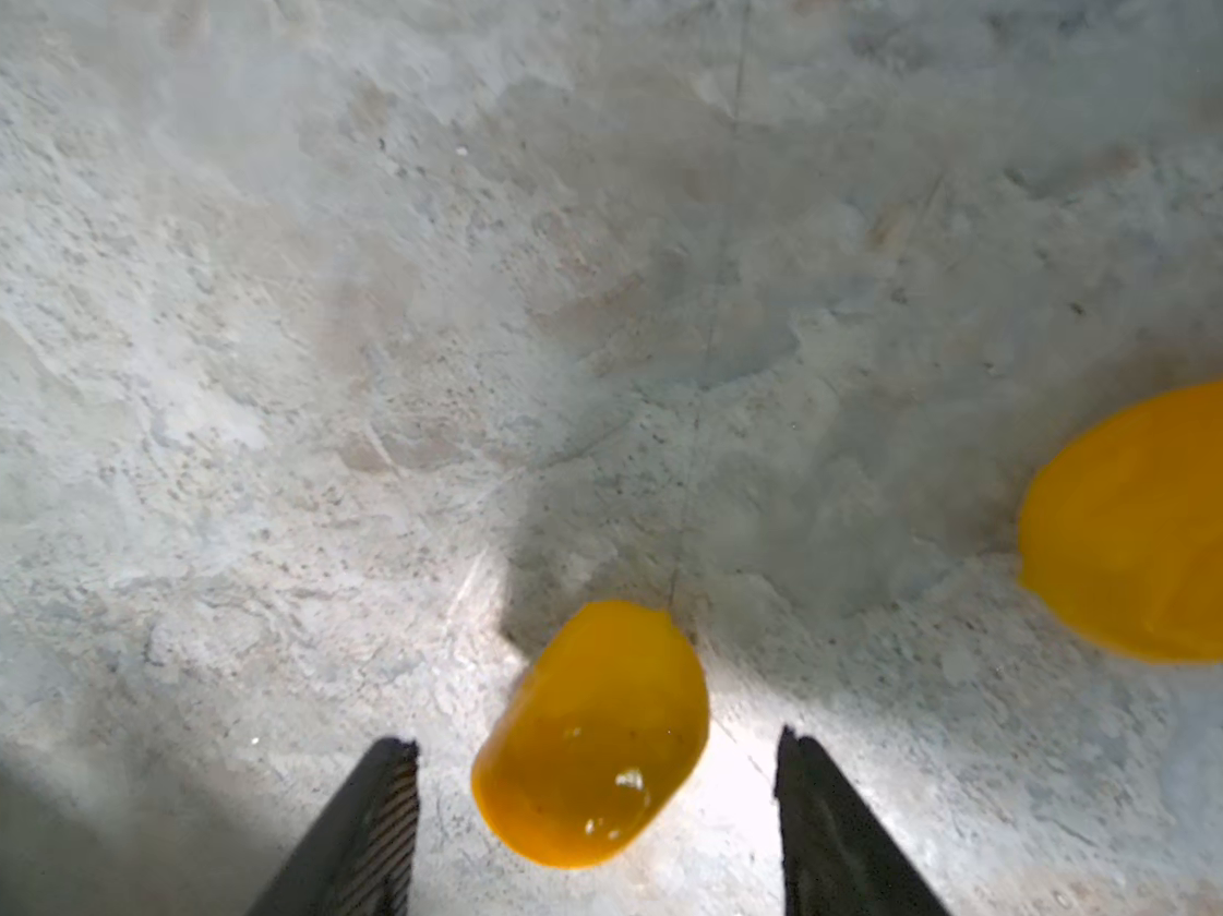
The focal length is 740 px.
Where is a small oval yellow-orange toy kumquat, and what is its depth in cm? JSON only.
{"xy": [592, 747], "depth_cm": 9.4}
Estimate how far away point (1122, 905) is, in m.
0.103
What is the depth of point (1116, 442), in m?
0.086
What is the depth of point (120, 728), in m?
0.136
